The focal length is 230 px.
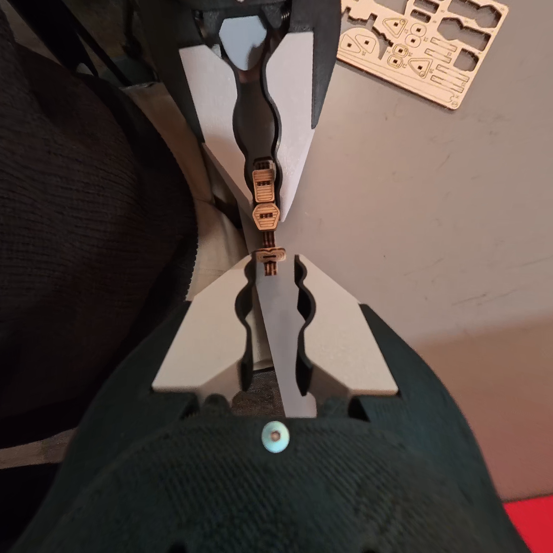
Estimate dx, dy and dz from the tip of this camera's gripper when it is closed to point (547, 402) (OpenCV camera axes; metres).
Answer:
(0.220, 0.117, 0.036)

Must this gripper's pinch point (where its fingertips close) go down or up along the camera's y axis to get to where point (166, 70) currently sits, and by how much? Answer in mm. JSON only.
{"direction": "up", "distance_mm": 89}

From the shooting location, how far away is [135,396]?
0.061m

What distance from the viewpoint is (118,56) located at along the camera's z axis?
922 mm

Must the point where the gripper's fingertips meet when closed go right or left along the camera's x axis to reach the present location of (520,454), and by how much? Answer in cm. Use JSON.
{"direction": "right", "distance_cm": 19.9}

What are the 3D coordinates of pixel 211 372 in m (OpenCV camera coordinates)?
(-0.019, 0.028, 0.067)

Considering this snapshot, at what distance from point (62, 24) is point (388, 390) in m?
0.494

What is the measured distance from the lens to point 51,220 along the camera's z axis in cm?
15.7

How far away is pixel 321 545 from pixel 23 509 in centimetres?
26.7

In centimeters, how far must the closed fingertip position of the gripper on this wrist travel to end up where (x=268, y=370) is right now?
33.7

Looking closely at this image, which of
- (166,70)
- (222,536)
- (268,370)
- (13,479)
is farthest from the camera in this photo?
(268,370)

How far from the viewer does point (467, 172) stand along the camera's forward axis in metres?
0.193

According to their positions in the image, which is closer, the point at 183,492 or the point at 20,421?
the point at 183,492

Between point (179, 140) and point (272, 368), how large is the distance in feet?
1.277

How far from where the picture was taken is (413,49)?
0.633ft

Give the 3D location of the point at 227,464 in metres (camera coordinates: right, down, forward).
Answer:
(-0.010, 0.037, 0.046)

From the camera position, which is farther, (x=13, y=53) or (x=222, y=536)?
(x=13, y=53)

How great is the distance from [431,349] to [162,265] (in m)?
0.245

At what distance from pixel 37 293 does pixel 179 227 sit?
11.5 cm

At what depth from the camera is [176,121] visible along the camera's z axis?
0.941ft

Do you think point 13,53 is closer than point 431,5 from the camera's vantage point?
Yes

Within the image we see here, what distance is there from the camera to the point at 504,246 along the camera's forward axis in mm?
191

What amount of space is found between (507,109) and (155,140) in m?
0.324

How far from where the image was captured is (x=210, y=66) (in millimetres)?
117

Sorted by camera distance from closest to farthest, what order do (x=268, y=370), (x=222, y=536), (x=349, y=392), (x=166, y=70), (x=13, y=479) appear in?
(x=222, y=536) → (x=349, y=392) → (x=166, y=70) → (x=13, y=479) → (x=268, y=370)

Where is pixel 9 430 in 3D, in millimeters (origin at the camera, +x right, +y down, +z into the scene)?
(-228, 131, 198)

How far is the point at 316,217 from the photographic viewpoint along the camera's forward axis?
0.200 m
